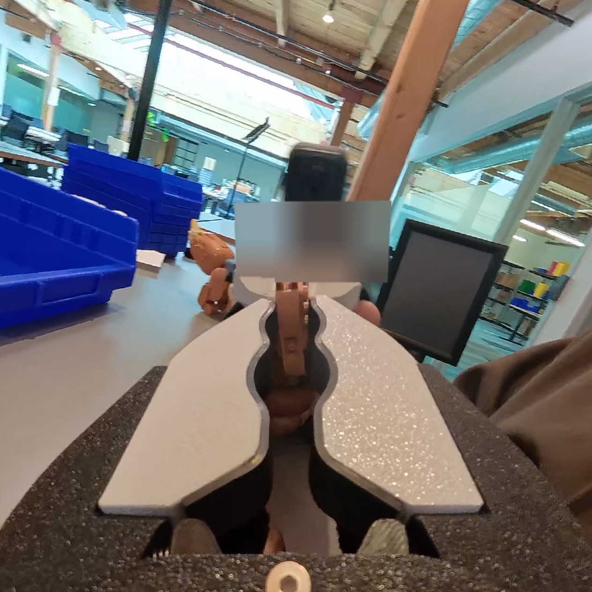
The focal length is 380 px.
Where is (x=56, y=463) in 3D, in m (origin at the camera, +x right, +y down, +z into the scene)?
(-0.045, 0.032, 0.068)

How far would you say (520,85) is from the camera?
3.517 m

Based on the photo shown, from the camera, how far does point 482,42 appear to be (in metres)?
4.301

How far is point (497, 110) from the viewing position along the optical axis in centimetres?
378.7

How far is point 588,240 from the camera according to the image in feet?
6.909

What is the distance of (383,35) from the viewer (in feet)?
14.717

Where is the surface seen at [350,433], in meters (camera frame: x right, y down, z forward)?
(0.011, 0.028, 0.074)

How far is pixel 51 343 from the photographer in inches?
12.66

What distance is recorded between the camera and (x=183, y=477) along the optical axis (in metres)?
0.065

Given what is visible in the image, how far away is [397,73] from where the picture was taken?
1747mm

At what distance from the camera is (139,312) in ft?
1.497

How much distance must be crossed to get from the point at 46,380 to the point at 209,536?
276 mm

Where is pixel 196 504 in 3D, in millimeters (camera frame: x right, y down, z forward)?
(-17, 36, 61)

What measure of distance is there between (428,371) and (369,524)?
0.040 m
